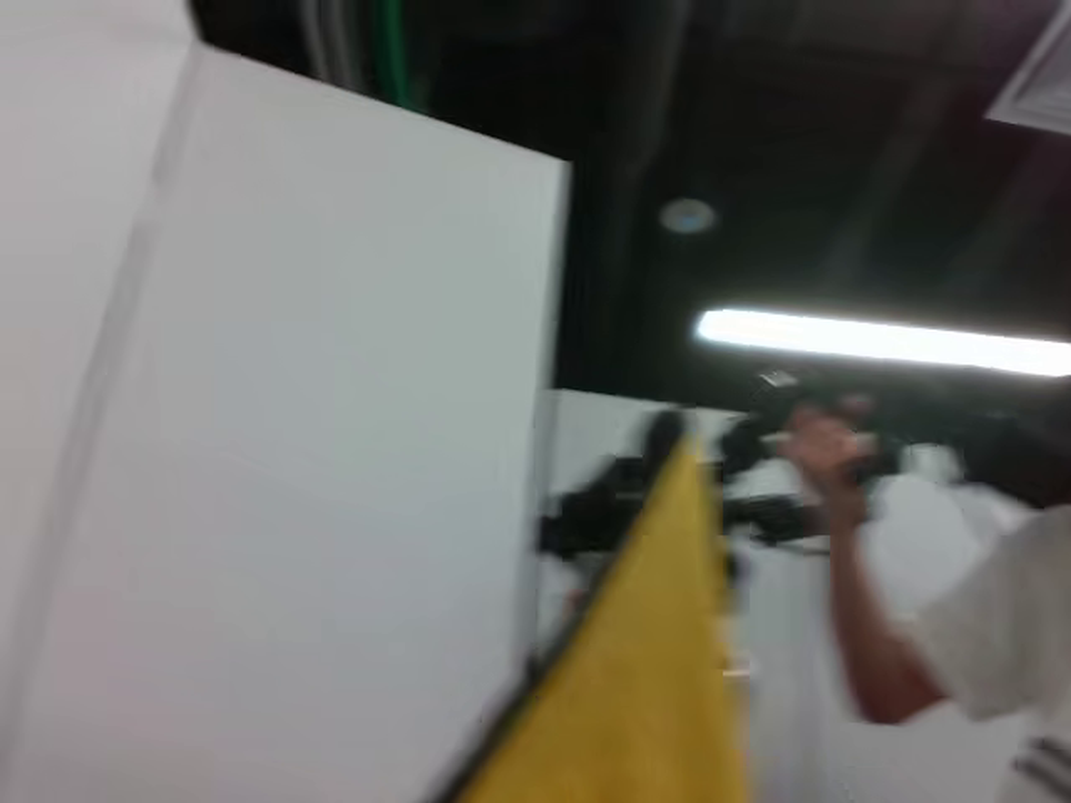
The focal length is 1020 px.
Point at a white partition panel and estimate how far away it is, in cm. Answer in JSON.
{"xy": [320, 470], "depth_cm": 87.6}
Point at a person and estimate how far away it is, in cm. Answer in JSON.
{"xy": [971, 621], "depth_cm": 100.0}
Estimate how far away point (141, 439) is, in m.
0.851
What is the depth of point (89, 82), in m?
0.822
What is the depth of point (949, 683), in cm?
99.7
